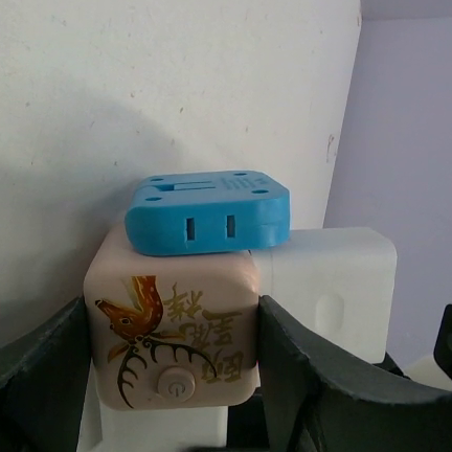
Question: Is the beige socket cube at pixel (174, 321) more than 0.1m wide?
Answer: No

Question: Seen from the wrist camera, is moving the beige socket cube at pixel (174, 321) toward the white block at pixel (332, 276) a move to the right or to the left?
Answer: Right

